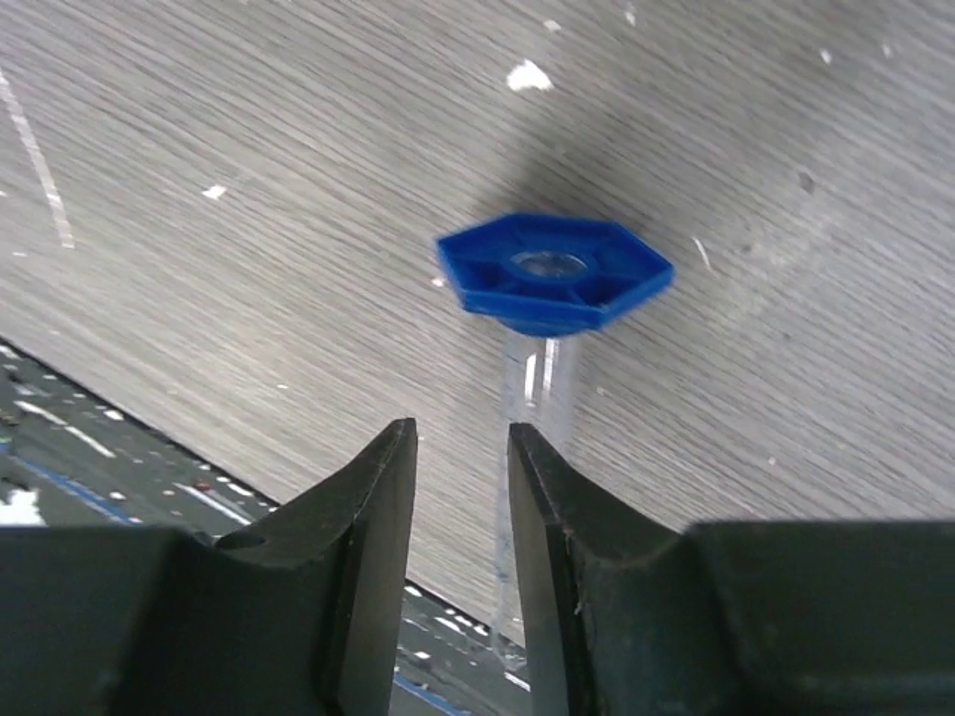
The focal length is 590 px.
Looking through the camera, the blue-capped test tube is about 13.8 cm away.
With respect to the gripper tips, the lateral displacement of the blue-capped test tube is 2.2 cm to the right.
